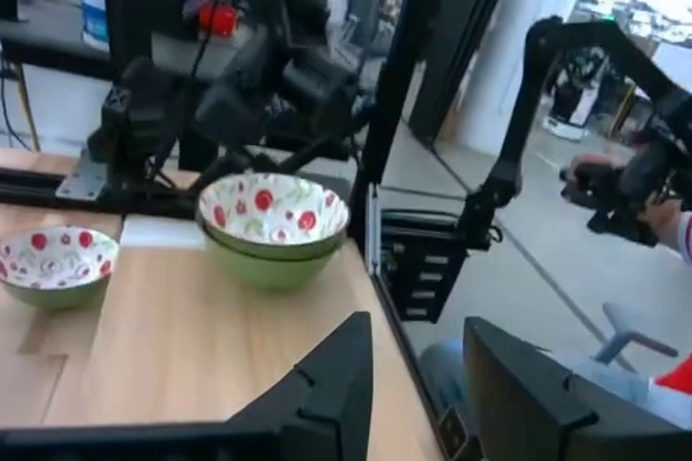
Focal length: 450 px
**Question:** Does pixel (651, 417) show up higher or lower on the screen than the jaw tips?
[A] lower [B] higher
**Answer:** [A] lower

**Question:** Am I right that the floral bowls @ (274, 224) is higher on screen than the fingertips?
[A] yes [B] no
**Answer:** [A] yes

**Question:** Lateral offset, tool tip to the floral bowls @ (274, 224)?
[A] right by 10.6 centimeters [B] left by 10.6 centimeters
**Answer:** [B] left by 10.6 centimeters

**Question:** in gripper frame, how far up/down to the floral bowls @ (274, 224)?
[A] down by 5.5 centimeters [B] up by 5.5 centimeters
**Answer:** [A] down by 5.5 centimeters

